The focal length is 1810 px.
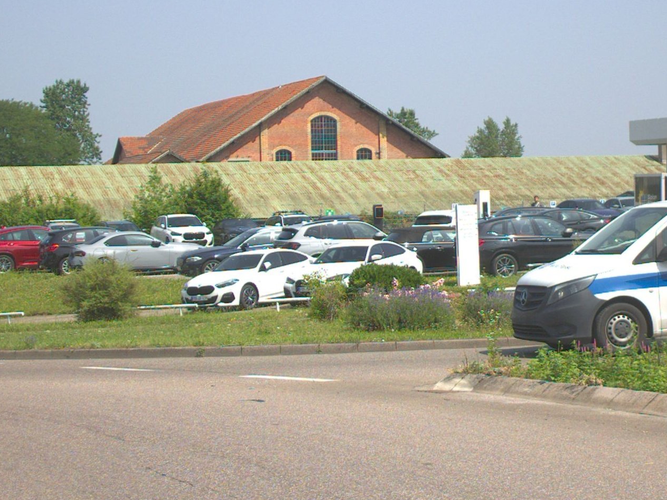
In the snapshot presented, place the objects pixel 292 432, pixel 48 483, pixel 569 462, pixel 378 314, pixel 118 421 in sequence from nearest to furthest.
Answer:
1. pixel 48 483
2. pixel 569 462
3. pixel 292 432
4. pixel 118 421
5. pixel 378 314

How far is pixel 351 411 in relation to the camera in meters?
15.4

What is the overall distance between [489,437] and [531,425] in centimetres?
94

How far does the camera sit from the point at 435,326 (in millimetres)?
25512

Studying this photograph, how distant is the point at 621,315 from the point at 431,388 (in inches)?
172

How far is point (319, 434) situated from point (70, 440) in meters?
1.83

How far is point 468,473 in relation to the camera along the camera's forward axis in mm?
11271

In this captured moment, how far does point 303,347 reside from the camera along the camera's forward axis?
2366 centimetres

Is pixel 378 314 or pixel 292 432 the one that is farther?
pixel 378 314

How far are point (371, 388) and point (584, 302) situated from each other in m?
4.46

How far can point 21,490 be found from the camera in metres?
10.6

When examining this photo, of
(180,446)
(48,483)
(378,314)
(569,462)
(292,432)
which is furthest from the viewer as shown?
(378,314)

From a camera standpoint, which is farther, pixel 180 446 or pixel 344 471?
pixel 180 446

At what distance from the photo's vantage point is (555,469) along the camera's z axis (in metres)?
11.4

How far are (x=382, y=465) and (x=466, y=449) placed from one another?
1.04 meters

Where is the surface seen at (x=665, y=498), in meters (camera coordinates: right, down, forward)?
(1.86, 1.39, 10.13)

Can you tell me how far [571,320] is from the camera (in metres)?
21.3

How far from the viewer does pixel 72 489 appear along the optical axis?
34.8 ft

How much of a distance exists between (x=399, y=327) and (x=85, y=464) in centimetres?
1394

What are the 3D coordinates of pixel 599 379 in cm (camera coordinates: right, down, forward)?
(235, 114, 1598)

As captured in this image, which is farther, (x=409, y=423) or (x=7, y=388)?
(x=7, y=388)

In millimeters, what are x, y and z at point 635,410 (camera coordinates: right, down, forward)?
(2552, 1351, 15284)

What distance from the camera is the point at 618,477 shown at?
1090 cm
